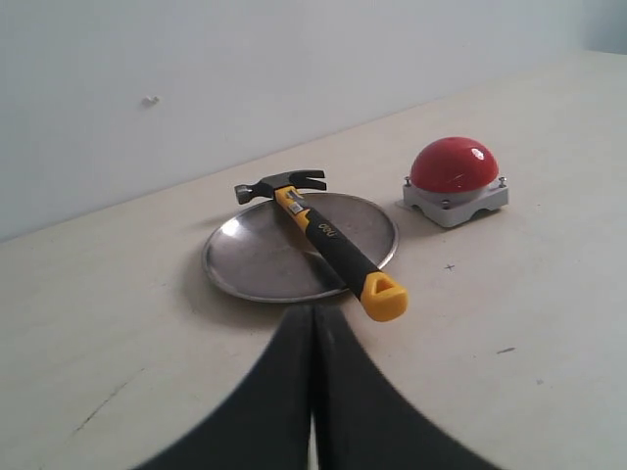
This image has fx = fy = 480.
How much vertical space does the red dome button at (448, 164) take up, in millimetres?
Approx. 74 millimeters.
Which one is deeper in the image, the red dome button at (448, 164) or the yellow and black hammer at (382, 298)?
The red dome button.
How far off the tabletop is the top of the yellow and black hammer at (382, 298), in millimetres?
Approx. 55 millimeters.
